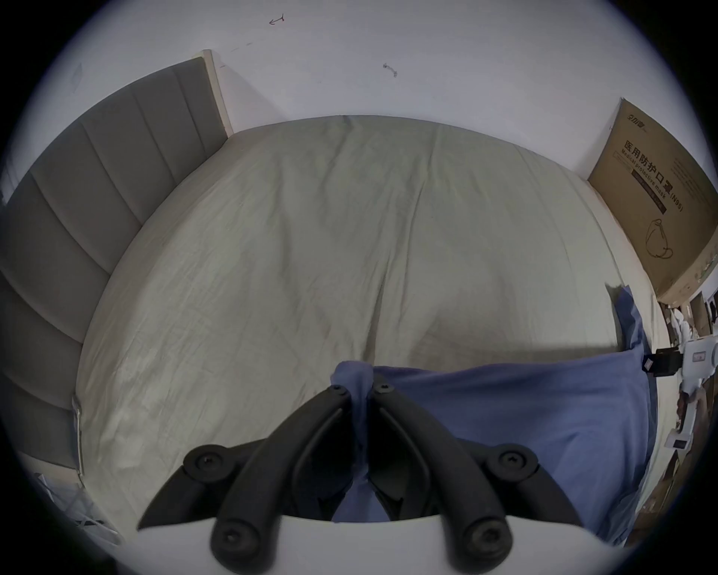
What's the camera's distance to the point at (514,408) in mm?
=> Approximately 140 millimetres
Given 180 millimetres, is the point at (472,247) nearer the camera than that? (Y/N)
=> N
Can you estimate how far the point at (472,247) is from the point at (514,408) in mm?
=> Approximately 188 millimetres
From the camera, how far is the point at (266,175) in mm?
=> Approximately 338 millimetres
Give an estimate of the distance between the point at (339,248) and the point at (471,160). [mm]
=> Approximately 380 millimetres
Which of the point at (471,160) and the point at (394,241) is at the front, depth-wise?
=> The point at (394,241)
